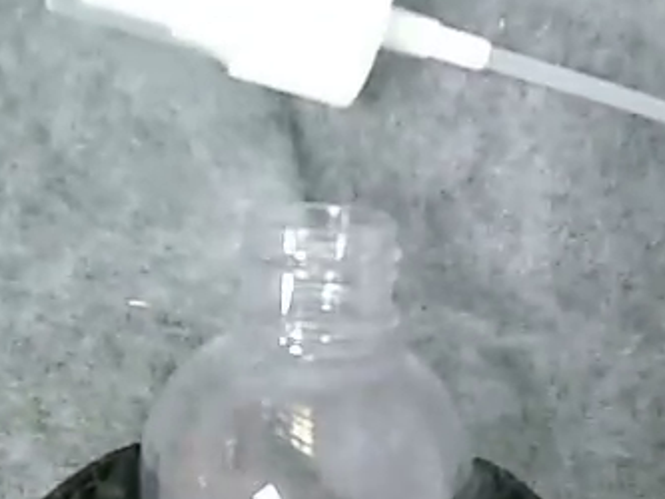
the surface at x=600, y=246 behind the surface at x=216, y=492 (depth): 2.4 cm
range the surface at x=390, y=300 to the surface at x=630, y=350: 4.4 cm
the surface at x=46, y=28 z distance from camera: 13.0 cm
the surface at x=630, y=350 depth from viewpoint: 15.1 cm
